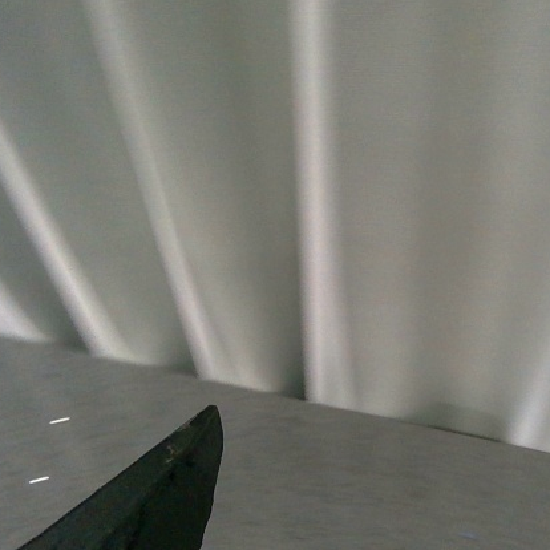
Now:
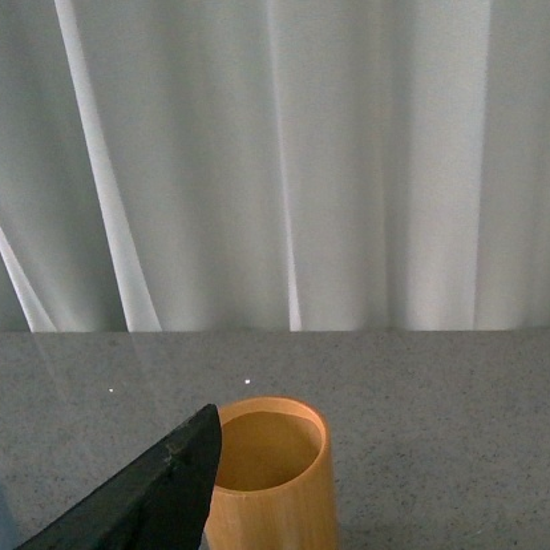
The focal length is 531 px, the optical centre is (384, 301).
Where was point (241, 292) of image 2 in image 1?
[459, 381]
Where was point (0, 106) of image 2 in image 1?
[199, 141]
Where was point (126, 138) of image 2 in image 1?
[362, 206]
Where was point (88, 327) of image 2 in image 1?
[268, 386]
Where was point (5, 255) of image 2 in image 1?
[187, 308]
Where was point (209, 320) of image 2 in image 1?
[413, 408]
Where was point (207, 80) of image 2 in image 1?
[492, 125]
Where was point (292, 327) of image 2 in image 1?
[522, 439]
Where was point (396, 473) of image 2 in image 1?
out of view
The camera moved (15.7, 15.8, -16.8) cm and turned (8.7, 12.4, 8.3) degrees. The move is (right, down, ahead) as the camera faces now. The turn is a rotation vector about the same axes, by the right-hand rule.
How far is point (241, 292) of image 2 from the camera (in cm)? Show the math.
Same point in image 1: (459, 381)
Lens distortion: small
Without the rotation = (459, 381) rotated by (-8.7, -12.4, -8.3) degrees = (361, 461)
Parallax in y = 461 - 292 = 169 px
Pixels from centre = 461 - 301 = 160 px
Depth = (focal length × move down - pixels from centre × move ahead) / parallax = (531 × 15.8 - 160 × (-16.8)) / 169 = (8389.8 - (-2688)) / 169 = 11077.8 / 169 = 65.5 cm
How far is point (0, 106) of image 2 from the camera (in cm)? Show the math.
Same point in image 1: (199, 141)
Lens distortion: small
Without the rotation = (199, 141) rotated by (-8.7, -12.4, -8.3) degrees = (48, 252)
Parallax in y = 252 - 106 = 146 px
Pixels from centre = 252 - 301 = -49 px
Depth = (focal length × move down - pixels from centre × move ahead) / parallax = (531 × 15.8 - (-49) × (-16.8)) / 146 = (8389.8 - 823.2) / 146 = 7566.6 / 146 = 51.8 cm
